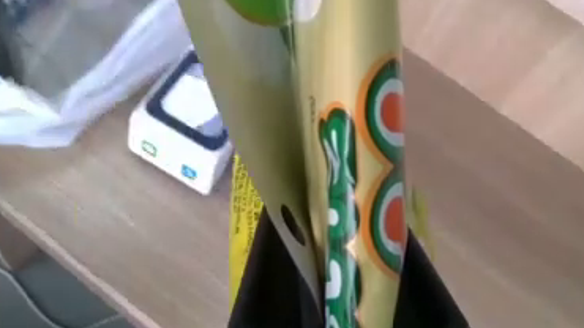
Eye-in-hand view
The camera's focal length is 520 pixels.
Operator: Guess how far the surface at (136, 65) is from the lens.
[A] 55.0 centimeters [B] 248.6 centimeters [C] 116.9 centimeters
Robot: [A] 55.0 centimeters
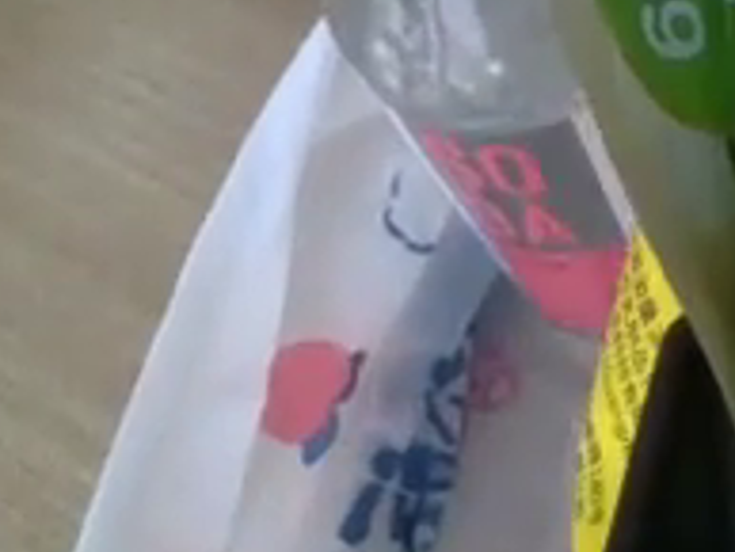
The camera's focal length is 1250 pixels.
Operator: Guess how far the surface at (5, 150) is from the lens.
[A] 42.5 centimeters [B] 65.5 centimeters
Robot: [A] 42.5 centimeters
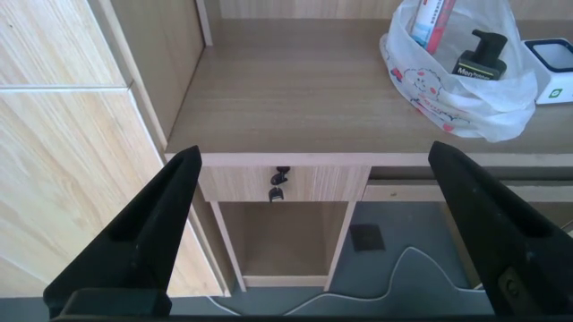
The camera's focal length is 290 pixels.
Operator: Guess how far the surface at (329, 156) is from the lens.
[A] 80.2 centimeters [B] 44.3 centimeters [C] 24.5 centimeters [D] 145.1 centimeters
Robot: [B] 44.3 centimeters
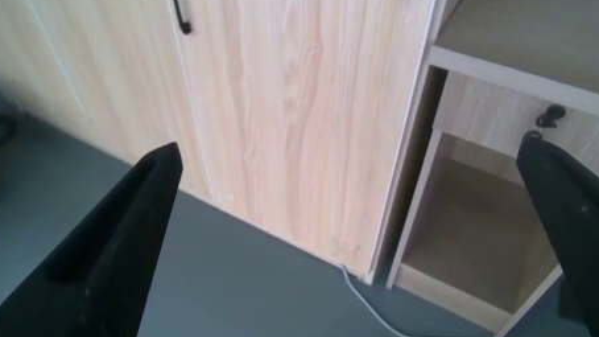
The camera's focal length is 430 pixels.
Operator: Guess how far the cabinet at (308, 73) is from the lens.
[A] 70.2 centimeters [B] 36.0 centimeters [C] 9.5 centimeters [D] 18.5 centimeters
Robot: [A] 70.2 centimeters
